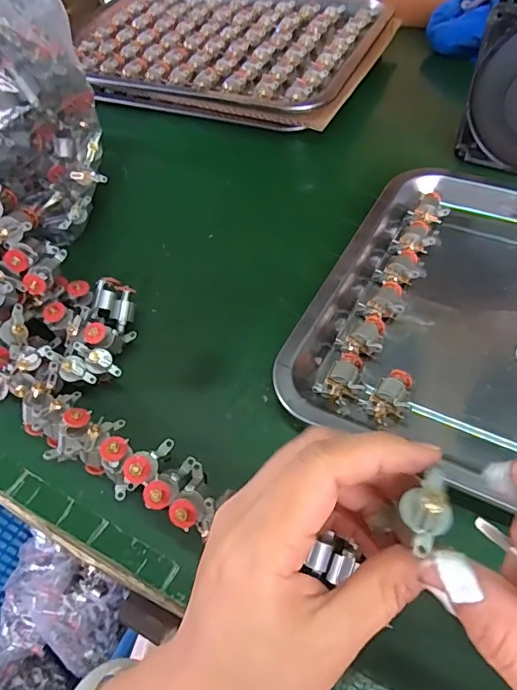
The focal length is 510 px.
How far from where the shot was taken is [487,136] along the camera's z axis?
1.405 feet

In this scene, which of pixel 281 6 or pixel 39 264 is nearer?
pixel 39 264

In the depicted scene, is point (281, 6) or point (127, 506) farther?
point (281, 6)

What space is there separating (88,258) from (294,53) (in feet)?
1.01

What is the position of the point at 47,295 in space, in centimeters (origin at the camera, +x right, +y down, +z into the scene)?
(-14.2, -3.3, 34.3)

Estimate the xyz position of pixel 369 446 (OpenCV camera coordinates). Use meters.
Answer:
(0.037, 0.033, 0.166)

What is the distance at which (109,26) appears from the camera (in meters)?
0.61

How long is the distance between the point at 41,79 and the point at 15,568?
86.4 cm

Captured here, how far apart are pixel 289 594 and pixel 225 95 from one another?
47.0 centimetres

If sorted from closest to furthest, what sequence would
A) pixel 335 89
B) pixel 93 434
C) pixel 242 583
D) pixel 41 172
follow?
pixel 242 583, pixel 93 434, pixel 41 172, pixel 335 89

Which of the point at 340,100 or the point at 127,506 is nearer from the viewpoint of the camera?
the point at 127,506

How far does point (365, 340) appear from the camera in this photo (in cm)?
32.3

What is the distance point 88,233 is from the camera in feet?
1.46

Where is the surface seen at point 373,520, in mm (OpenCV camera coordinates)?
(44, 68, 195)

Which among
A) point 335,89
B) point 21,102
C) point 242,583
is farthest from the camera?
point 335,89

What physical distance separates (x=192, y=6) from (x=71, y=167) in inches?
14.30

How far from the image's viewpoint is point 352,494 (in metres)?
0.19

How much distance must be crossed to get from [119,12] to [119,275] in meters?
0.42

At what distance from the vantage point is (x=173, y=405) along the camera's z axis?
323 mm

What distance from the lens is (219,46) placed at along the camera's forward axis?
554 mm

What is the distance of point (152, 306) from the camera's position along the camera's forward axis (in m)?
0.39

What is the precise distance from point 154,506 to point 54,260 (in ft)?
0.59

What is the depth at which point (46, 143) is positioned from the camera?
37.5 centimetres
